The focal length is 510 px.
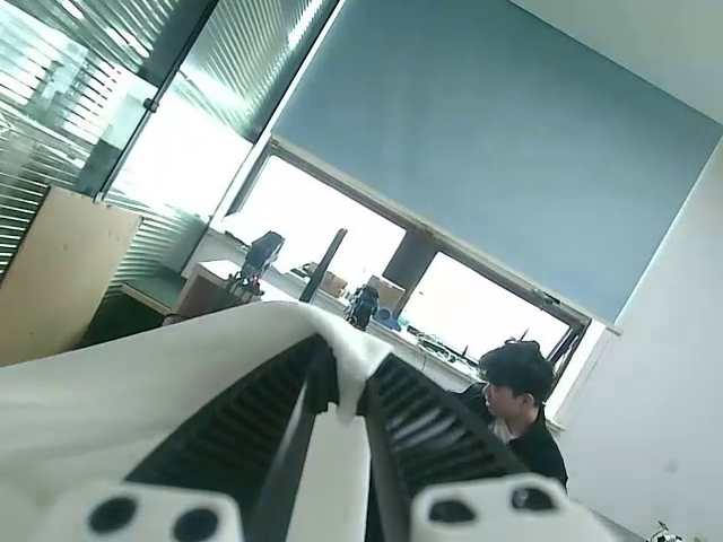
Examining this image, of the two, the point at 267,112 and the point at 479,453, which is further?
the point at 267,112

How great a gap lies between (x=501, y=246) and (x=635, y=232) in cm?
65.1

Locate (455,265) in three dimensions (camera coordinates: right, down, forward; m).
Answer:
(0.442, -0.030, 2.698)

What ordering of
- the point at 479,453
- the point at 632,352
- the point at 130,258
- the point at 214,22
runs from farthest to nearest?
the point at 632,352 → the point at 130,258 → the point at 214,22 → the point at 479,453

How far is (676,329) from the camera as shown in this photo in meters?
2.645

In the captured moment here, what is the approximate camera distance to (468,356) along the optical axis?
2.739 metres

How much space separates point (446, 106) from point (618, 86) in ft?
2.699

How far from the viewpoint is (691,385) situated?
105.35 inches

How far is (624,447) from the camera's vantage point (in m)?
2.727

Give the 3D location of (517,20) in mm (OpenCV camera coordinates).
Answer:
(691, -1191, 2431)

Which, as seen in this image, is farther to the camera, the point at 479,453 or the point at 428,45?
the point at 428,45

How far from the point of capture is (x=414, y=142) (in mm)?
2462

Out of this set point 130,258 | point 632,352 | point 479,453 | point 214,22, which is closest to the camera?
point 479,453

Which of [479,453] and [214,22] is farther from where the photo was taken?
[214,22]

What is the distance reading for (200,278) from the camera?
6.601 ft

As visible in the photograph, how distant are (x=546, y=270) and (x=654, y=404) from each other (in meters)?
0.973

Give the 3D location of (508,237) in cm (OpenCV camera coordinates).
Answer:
(66.6, -16.5, 248.7)

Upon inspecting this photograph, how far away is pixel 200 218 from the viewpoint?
246.5 centimetres

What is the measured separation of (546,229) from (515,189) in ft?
0.814

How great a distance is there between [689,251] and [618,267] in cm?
43.6

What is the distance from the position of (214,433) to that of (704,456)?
332.0cm

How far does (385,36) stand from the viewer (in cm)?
243.5

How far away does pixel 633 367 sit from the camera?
8.787 ft
